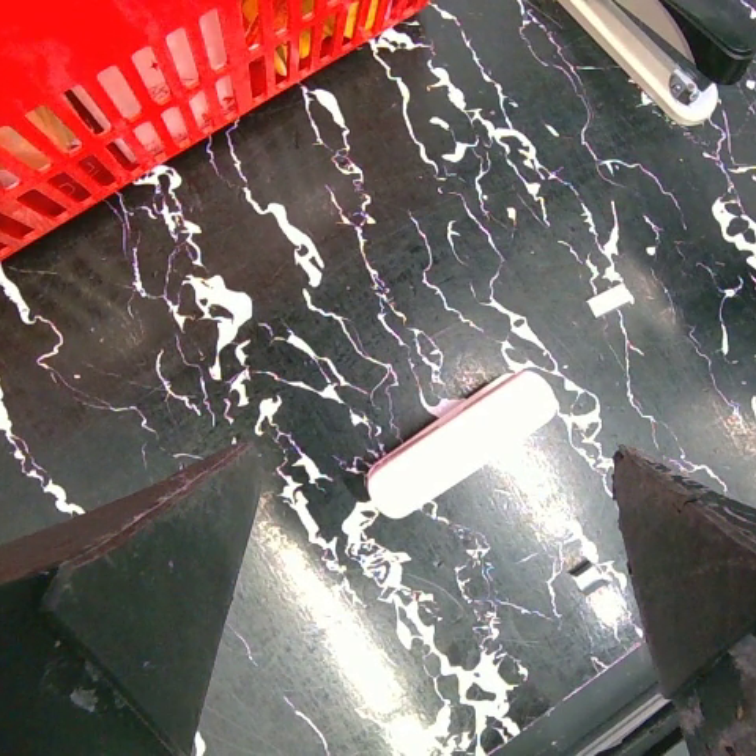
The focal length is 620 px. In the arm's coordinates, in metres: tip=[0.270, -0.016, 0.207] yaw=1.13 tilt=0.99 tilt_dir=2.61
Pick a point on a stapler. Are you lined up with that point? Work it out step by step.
Stapler: at (681, 48)
Where the gripper would land, going straight down: (387, 459)
Gap right in the image ≈ 0.162 m
Gap up in the image ≈ 0.237 m
Image right, in the arm's axes = (cos(yaw), sin(yaw)) = (cos(1.13), sin(1.13)) = (0.427, 0.904)
Image up, in the arm's axes = (-sin(yaw), cos(yaw)) = (-0.904, 0.427)
Move = gap right * image right + gap up * image up = 0.162 * (0.427, 0.904) + 0.237 * (-0.904, 0.427) = (-0.145, 0.248) m
New position = tip + move = (0.270, -0.016) + (-0.145, 0.248) = (0.125, 0.232) m
Length of the move = sqrt((-0.145)^2 + 0.248^2) = 0.287 m
Lined up (within 0.02 m)? 0.287 >= 0.02, so no
